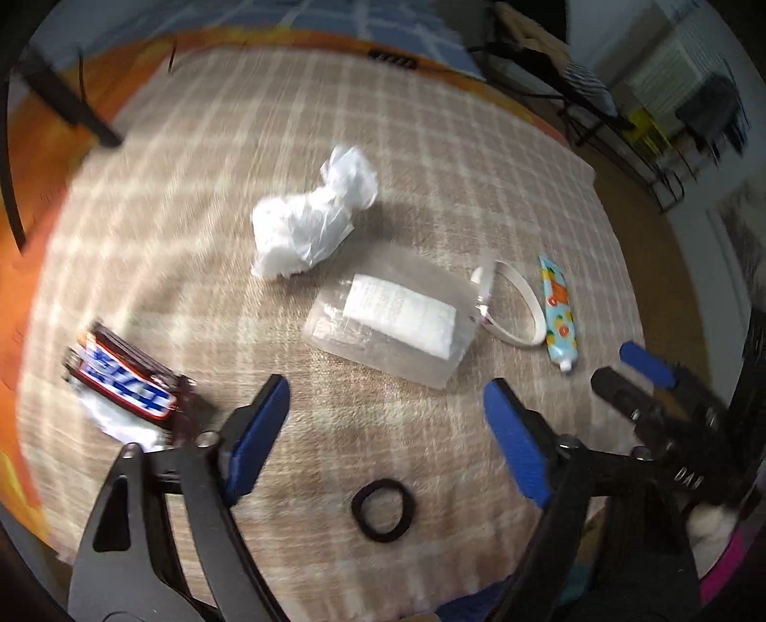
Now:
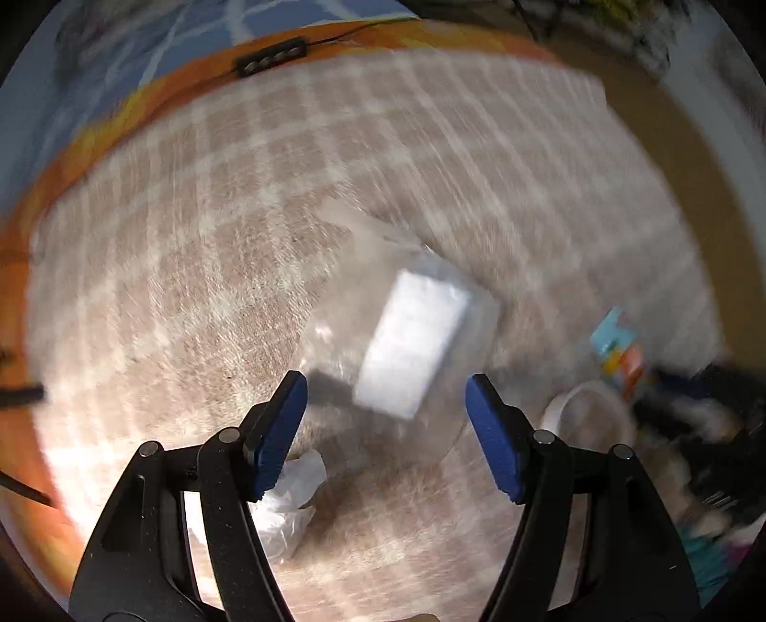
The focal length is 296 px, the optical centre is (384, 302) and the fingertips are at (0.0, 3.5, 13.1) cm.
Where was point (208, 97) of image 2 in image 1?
[356, 58]
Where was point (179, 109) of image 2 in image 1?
[335, 53]
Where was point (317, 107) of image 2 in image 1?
[417, 99]
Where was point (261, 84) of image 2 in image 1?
[389, 69]
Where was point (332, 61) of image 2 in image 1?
[430, 80]
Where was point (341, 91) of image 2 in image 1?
[431, 97]
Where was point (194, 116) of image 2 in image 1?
[345, 61]
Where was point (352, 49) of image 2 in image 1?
[442, 80]
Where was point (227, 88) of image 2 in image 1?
[367, 60]
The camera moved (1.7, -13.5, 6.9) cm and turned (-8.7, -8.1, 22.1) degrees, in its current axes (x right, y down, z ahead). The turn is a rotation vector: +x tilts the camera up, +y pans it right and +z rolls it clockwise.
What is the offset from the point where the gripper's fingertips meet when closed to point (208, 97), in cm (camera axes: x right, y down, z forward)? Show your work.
Match in image 1: (356, 58)
Lens distortion: too large to triangulate
Depth: about 14.3 cm
Right of the camera: about -12.4 cm
Down from the camera: about -14.5 cm
Offset = (right, down, depth) - fingertips = (-12.4, -14.5, 14.3) - (0.0, 3.5, 13.1) = (-12.4, -18.0, 1.2) cm
If I closed now, would that point be between the fingertips? no
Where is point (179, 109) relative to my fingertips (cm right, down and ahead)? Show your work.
Match in image 1: (335, 53)
Lens distortion: too large to triangulate
Depth: about 13.9 cm
Right of the camera: about -14.8 cm
Down from the camera: about -14.0 cm
Offset = (right, down, depth) - fingertips = (-14.8, -14.0, 13.9) - (0.0, 3.5, 13.1) = (-14.8, -17.5, 0.8) cm
If I closed now, would that point be between the fingertips? no
